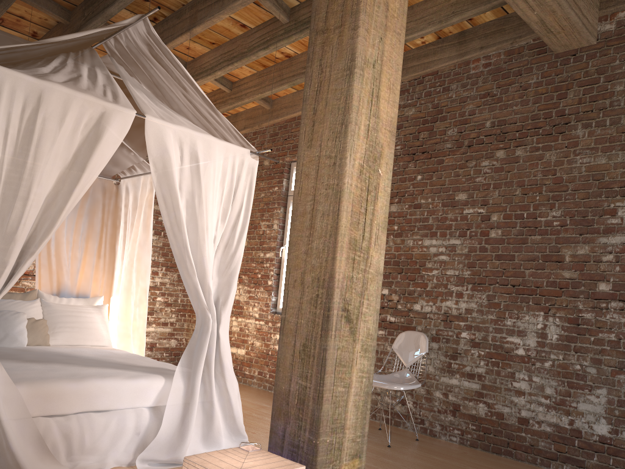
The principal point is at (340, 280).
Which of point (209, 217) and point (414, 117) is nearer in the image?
point (209, 217)

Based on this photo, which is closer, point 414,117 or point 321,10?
point 321,10

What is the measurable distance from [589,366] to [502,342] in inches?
26.9

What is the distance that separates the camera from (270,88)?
5.60 metres

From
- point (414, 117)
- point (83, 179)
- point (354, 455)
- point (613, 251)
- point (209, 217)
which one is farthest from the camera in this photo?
point (414, 117)

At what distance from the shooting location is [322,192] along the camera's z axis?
2086mm

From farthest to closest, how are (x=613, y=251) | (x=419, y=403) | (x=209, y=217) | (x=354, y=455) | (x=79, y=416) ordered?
(x=419, y=403)
(x=613, y=251)
(x=209, y=217)
(x=79, y=416)
(x=354, y=455)

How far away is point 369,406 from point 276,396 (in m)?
0.38

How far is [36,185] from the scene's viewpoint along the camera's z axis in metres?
2.77

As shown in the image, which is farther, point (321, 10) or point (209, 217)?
point (209, 217)

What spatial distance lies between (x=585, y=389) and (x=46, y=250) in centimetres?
469

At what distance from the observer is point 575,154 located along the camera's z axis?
4.05 meters

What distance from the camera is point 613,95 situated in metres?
3.90

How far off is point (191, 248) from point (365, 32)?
6.47 feet

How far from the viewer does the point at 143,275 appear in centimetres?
489

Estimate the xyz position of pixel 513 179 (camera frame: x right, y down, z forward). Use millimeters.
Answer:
(1408, -822, 4374)

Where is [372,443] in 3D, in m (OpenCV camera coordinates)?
(0.26, 1.29, 4.26)

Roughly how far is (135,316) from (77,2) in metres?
2.77

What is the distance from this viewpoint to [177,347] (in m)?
7.35

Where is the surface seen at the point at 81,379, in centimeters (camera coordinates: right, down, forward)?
(-153, 58, 319)

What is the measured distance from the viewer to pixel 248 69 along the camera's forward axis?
226 inches

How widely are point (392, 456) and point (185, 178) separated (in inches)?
96.1

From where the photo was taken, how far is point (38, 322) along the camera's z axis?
453 cm
